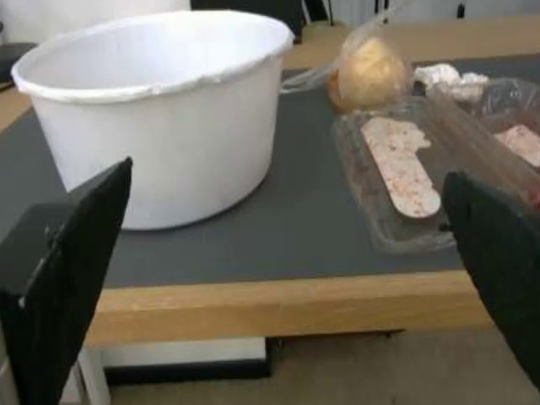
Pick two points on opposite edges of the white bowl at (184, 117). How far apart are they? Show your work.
Actual size ≈ 17.6 cm
Endpoints: (45, 137), (277, 104)
Size in pixels = √((277 - 45)² + (137 - 104)²) = 234 px
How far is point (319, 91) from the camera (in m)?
0.525
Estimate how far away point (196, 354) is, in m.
1.225
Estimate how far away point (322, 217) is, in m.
0.315
